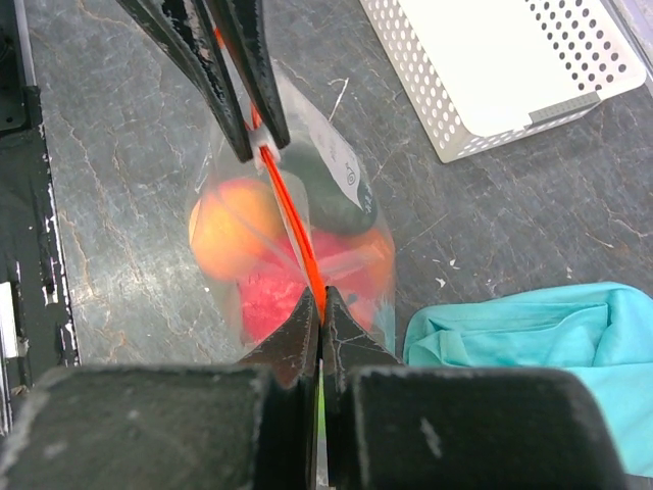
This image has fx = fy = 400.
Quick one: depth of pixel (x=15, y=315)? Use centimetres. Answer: The depth is 36.2 cm.
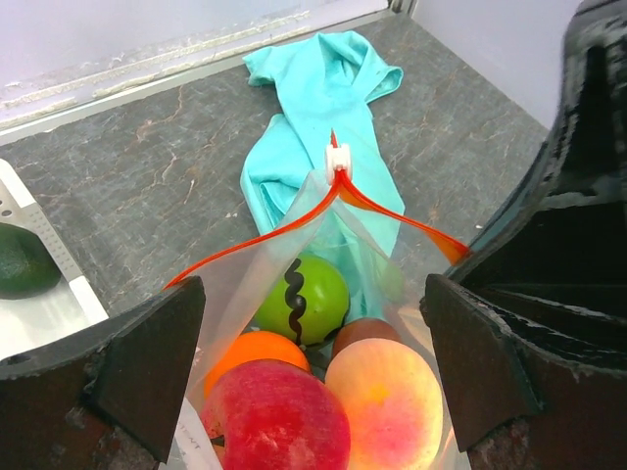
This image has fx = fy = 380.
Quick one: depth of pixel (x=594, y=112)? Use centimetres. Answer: The depth is 7.8 cm.
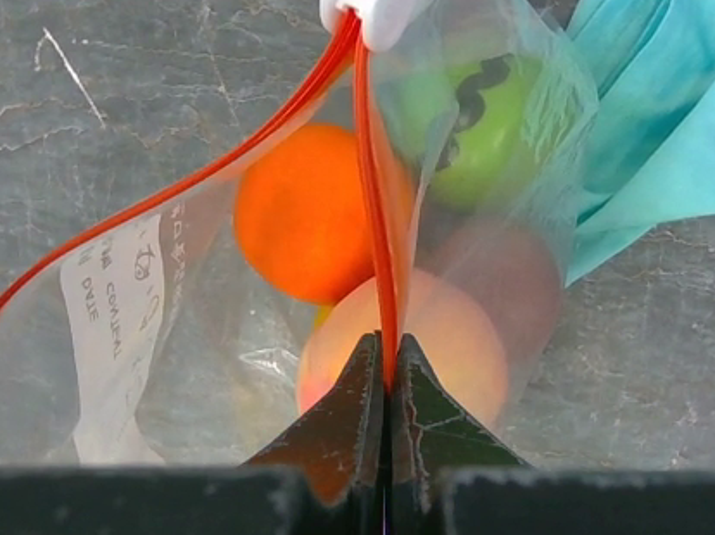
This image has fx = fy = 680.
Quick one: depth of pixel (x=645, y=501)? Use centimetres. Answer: The depth is 3.3 cm.
